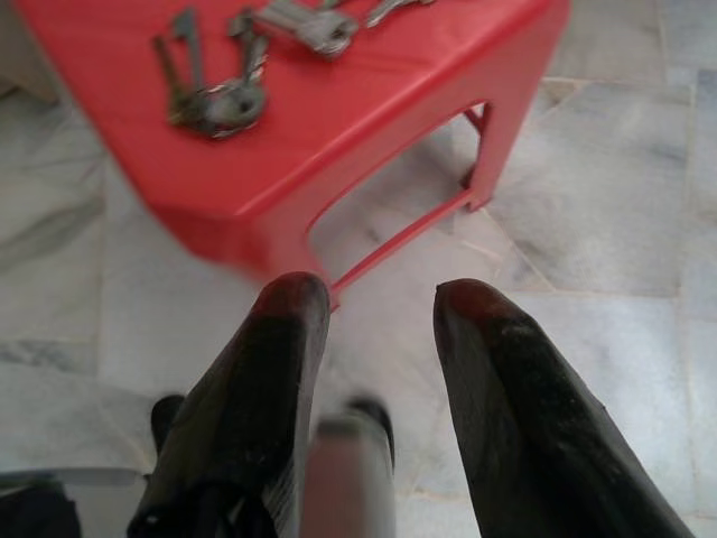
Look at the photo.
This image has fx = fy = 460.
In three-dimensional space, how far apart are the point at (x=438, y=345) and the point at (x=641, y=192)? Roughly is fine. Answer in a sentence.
The vector from the point at (x=438, y=345) to the point at (x=641, y=192) has a length of 70 cm.
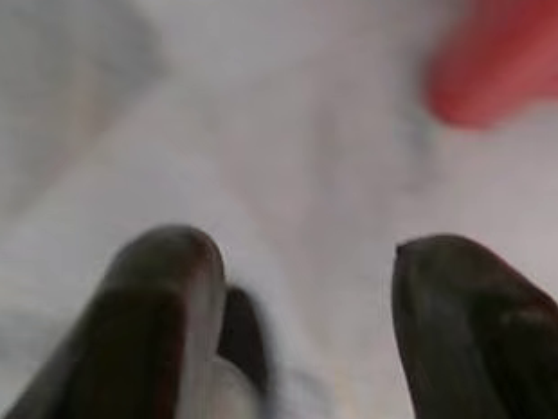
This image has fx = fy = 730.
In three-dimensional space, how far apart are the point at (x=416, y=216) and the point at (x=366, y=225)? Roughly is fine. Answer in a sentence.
The vector from the point at (x=416, y=216) to the point at (x=366, y=225) has a length of 5 cm.
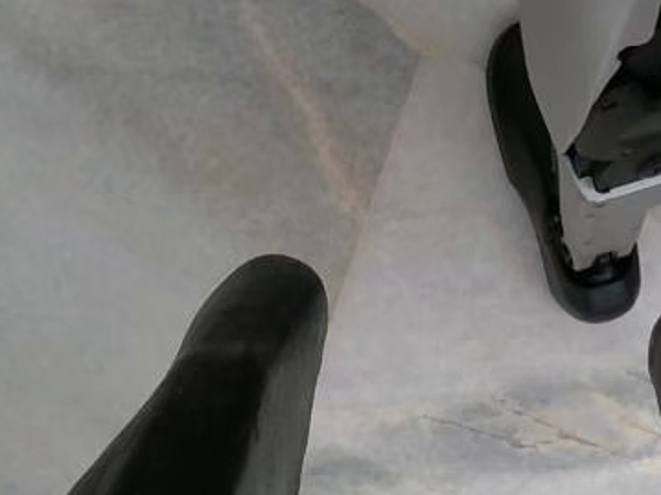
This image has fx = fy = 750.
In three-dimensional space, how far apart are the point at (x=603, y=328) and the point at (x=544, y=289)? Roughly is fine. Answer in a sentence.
The vector from the point at (x=603, y=328) to the point at (x=544, y=289) has a length of 5 cm.
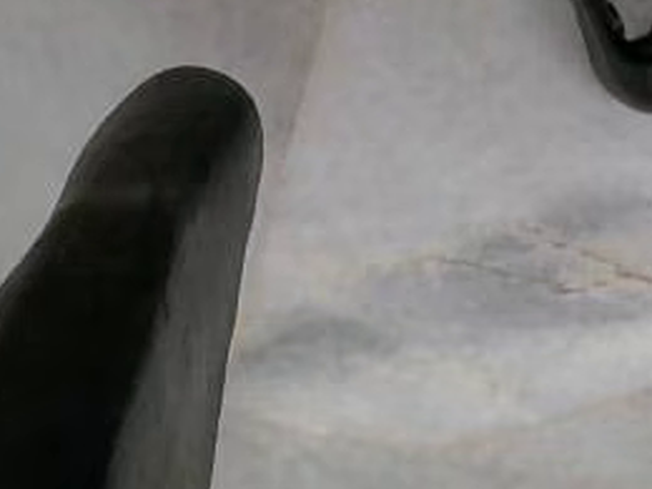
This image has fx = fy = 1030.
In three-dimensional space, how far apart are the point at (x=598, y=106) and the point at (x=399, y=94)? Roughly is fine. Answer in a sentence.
The vector from the point at (x=598, y=106) to the point at (x=399, y=94) has a length of 10 cm.
